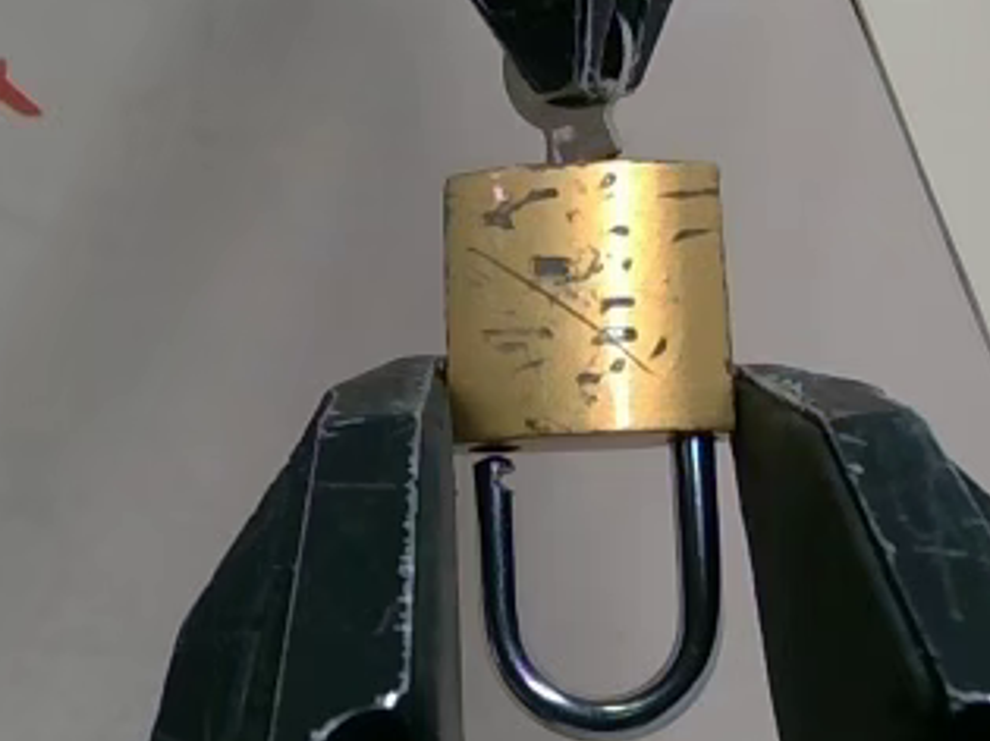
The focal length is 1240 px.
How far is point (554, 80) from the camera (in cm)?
11.1
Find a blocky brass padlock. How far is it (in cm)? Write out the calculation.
Pixel: (589, 321)
Endpoints: (446, 308), (723, 293)
Span in the image = √((723 − 446)² + (308 − 293)²) = 277 px
Real span ≈ 2.4 cm
Distance from the camera = focal length × real span / span in the image = 1240 × 2.4 / 277 = 10.7 cm
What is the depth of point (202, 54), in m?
0.240
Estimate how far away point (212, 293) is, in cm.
22.1
